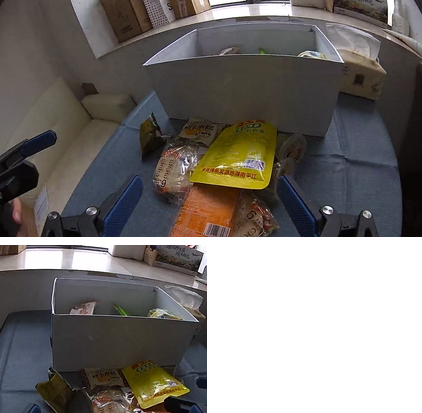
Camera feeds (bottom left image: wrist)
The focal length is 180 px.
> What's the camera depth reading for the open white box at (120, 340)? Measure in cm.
31.5 cm
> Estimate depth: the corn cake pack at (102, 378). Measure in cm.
30.2 cm
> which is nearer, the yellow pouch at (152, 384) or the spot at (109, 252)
the yellow pouch at (152, 384)
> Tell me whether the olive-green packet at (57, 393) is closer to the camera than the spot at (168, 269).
yes
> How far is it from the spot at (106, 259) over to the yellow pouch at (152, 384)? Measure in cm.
61.4 cm
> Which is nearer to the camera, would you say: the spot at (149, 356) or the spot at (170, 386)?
the spot at (170, 386)
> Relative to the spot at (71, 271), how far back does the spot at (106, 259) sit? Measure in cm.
25.1 cm
